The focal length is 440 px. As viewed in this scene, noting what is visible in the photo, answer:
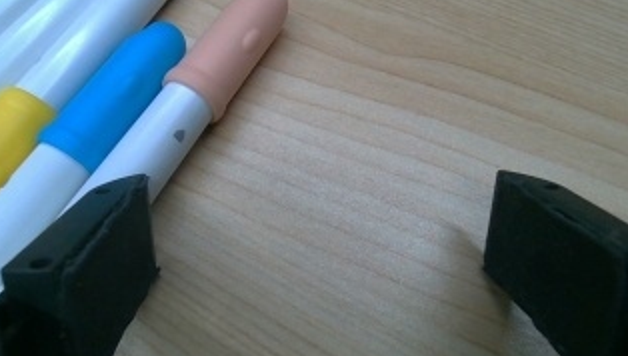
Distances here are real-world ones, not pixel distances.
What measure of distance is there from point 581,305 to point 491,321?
0.111 ft

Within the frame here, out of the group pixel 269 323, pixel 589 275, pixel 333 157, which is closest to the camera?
pixel 589 275

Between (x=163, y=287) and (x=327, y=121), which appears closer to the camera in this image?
(x=163, y=287)

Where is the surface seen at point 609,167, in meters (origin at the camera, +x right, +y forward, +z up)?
(0.078, 0.120, 0.003)

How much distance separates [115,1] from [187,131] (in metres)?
0.045

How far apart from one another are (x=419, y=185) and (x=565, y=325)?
49 mm

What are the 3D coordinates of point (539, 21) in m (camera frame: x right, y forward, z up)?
(0.072, 0.144, 0.051)

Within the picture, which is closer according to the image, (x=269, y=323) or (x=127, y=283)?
(x=127, y=283)

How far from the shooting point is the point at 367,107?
0.407 ft

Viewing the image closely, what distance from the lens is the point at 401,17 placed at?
0.464 ft

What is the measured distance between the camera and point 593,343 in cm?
6.6

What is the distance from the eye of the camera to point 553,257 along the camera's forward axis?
0.240 ft

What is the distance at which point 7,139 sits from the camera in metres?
0.092

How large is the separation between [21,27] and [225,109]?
56mm

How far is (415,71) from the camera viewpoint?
131mm

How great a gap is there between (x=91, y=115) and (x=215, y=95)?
3.0cm

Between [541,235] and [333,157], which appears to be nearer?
[541,235]

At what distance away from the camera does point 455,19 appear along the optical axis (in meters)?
0.142

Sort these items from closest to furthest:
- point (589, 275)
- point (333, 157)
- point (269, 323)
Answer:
point (589, 275)
point (269, 323)
point (333, 157)

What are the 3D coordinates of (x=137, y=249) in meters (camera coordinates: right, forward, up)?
(-0.032, 0.076, -0.013)

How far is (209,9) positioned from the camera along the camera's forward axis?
0.453ft

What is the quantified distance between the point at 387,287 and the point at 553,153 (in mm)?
60

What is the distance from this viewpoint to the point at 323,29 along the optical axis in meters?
0.137
